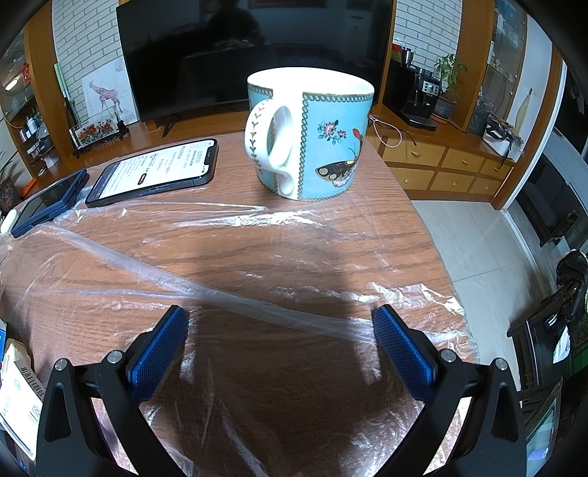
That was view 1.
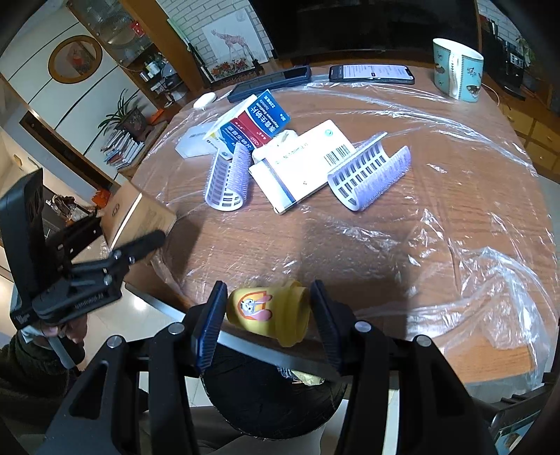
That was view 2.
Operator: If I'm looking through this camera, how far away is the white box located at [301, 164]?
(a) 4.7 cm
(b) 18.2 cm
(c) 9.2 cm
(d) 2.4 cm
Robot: (b)
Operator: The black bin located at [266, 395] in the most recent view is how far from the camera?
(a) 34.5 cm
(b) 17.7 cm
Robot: (a)
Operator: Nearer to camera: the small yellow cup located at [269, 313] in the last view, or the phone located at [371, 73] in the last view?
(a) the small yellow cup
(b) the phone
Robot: (a)
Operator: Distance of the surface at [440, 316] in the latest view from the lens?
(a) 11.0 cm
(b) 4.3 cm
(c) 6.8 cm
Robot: (a)
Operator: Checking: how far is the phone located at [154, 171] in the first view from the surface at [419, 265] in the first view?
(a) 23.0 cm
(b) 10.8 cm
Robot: (a)
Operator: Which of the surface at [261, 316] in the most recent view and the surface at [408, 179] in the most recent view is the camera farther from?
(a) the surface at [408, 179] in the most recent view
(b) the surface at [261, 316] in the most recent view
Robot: (a)
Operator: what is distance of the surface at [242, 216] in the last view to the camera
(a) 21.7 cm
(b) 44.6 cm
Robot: (a)
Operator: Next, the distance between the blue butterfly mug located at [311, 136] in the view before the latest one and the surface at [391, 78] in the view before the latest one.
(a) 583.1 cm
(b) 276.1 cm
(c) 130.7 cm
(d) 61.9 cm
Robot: (c)
